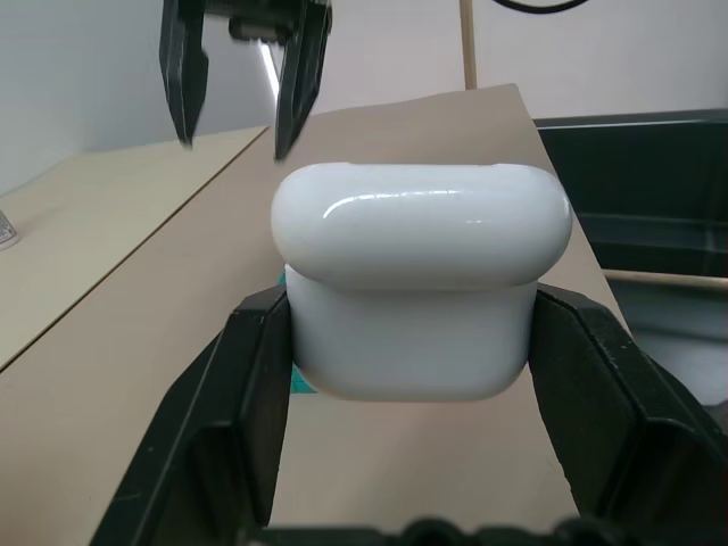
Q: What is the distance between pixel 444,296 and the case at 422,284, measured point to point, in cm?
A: Close to 0.9 centimeters.
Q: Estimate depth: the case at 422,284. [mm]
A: The camera is 76 millimeters from the case at 422,284.
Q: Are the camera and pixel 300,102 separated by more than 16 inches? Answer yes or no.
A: No
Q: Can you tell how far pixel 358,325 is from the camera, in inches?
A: Approximately 3.4 inches.
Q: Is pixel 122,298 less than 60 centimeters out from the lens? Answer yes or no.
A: Yes
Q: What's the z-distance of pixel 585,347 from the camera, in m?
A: Estimated at 0.071 meters.
